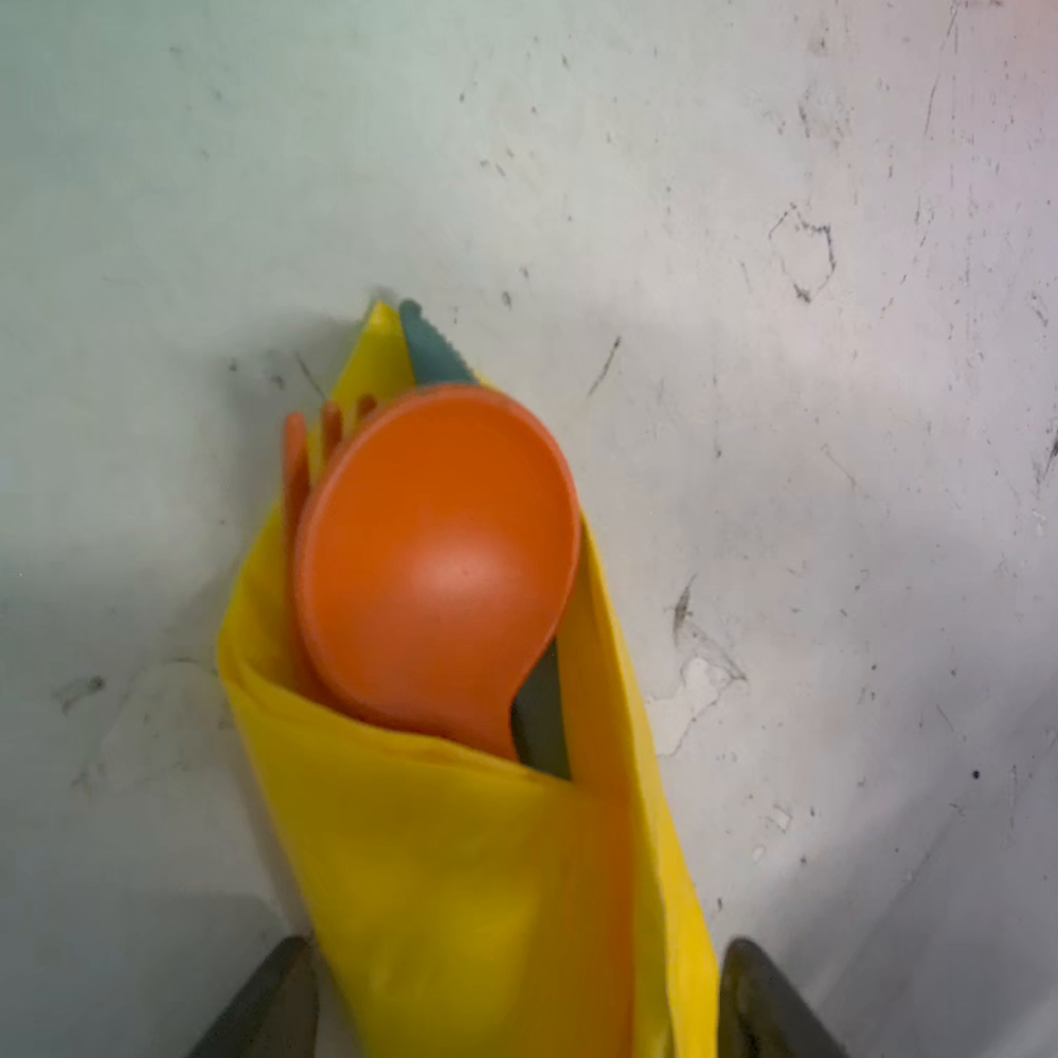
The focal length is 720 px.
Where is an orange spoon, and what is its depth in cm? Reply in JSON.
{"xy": [438, 539], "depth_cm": 9.1}
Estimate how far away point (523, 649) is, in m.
0.099
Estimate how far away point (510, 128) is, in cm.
12.0
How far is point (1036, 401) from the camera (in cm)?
24.1
